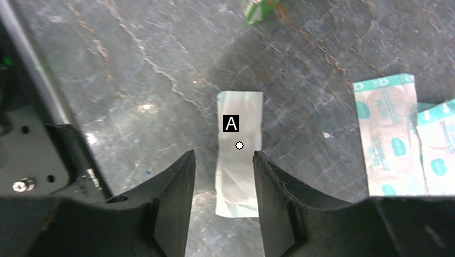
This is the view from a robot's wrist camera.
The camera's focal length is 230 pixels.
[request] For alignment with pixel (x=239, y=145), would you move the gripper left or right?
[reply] Right
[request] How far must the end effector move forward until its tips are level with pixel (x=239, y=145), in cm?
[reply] 1.2 cm
